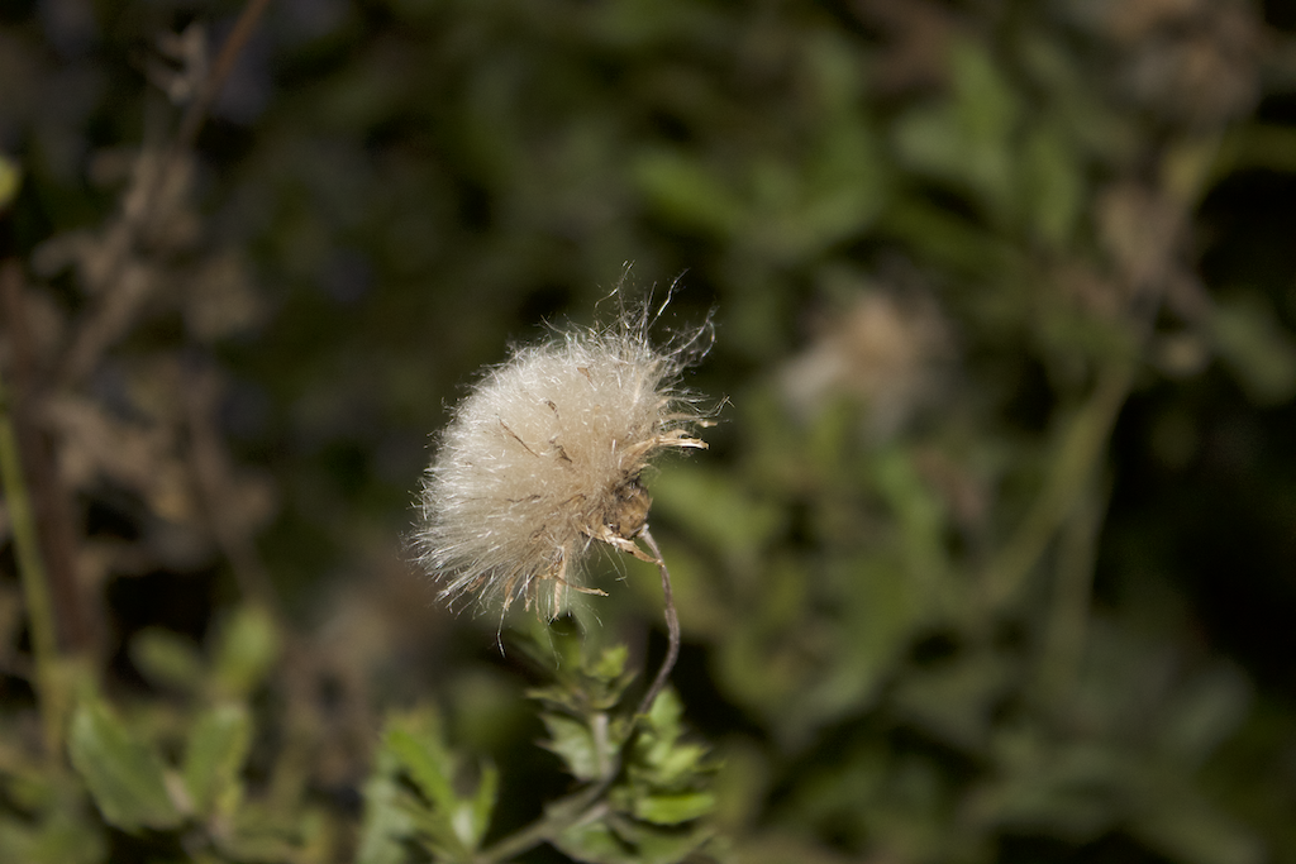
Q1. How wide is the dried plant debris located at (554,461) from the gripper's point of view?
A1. Around 0.9 in.

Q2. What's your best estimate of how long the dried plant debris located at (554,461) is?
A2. Around 1.4 in.

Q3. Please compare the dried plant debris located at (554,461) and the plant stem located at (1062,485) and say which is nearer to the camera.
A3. The dried plant debris.

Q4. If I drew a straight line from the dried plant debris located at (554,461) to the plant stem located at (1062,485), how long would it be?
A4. Around 4.4 in.

